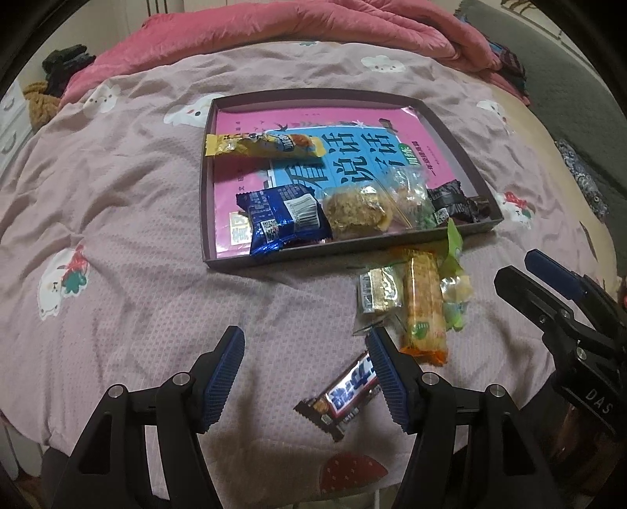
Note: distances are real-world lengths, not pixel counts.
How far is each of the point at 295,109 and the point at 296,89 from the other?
2.9 cm

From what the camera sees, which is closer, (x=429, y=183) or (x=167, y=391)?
(x=167, y=391)

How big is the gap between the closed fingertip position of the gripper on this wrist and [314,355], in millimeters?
46

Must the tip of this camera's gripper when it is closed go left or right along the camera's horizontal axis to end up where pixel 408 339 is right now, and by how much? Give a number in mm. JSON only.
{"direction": "right", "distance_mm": 72}

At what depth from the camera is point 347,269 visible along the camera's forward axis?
0.191 metres

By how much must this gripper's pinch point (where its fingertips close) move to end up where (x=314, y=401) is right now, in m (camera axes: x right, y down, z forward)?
(0.004, 0.056, 0.016)

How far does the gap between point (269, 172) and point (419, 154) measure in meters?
0.188

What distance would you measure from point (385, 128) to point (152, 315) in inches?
13.10

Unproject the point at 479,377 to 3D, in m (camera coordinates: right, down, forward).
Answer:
(0.153, 0.098, 0.160)

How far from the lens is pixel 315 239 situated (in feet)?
0.573

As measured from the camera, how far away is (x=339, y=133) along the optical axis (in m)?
0.255

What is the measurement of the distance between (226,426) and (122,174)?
0.263 meters

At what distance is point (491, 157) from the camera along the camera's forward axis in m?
0.278

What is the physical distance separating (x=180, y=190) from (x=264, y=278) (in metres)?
0.126

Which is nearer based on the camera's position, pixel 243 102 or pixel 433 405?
pixel 433 405

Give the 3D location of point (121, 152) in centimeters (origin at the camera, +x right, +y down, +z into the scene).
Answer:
(-23.7, -14.6, 21.1)

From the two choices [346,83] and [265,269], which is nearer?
[265,269]

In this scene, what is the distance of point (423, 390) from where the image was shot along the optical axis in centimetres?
6.9

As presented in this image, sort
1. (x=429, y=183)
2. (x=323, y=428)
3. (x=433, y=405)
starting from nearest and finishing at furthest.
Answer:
(x=433, y=405) < (x=323, y=428) < (x=429, y=183)

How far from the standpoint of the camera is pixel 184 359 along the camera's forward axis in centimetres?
14.6

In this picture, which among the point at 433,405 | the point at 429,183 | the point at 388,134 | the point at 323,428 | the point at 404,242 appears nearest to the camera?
the point at 433,405

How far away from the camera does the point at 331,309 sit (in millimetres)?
181

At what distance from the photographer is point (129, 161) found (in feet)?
0.649

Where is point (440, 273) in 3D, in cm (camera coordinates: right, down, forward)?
(11.1, 0.4, 18.2)

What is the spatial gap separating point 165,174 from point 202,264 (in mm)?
127

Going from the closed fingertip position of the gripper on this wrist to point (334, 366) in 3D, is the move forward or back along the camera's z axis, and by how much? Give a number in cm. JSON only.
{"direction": "forward", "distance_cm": 3.4}

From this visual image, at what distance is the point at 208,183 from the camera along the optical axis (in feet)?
0.643
